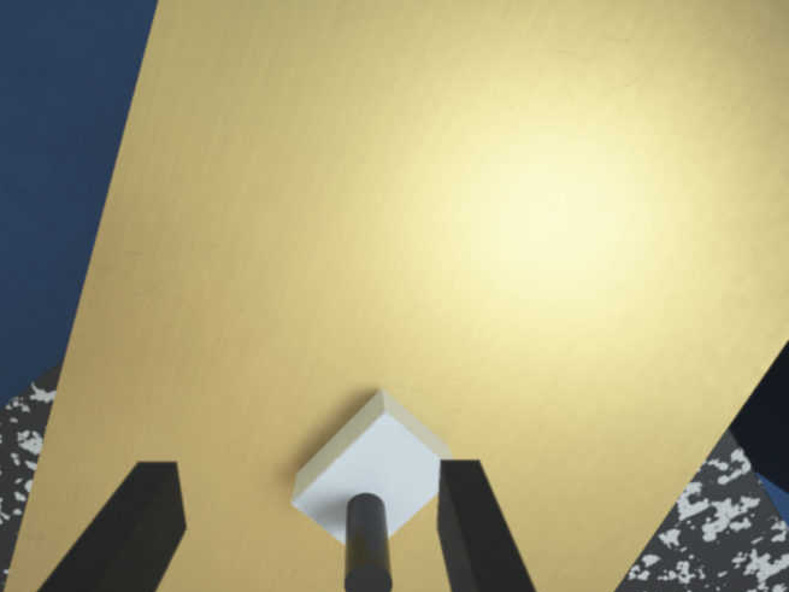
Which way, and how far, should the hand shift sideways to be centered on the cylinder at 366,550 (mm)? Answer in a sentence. The side-to-side move that centers the gripper on the cylinder at 366,550 is 14 millimetres right.
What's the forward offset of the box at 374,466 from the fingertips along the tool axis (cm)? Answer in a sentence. The forward distance from the fingertips along the tool axis to the box at 374,466 is 16 centimetres.
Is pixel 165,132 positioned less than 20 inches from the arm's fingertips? yes
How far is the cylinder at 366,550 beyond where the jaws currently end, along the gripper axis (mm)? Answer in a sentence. Depth-wise, along the approach, the cylinder at 366,550 lies in front of the fingers by 109 millimetres.
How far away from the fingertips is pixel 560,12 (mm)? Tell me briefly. The separation between the fingertips and pixel 560,12 measures 270 millimetres.
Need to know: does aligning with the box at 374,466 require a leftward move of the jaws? no
